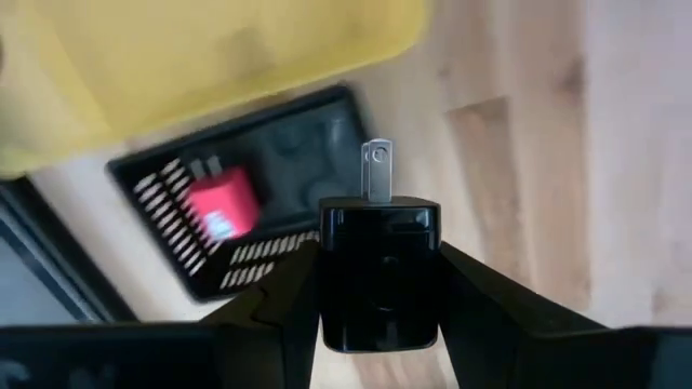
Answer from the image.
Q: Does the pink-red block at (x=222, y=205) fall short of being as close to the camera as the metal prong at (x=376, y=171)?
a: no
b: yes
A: b
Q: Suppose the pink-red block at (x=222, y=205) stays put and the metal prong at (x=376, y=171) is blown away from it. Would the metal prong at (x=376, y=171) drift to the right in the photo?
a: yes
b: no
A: a
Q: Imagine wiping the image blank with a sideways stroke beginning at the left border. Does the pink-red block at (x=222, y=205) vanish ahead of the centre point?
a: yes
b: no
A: a
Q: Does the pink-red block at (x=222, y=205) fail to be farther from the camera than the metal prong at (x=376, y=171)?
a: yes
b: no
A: b
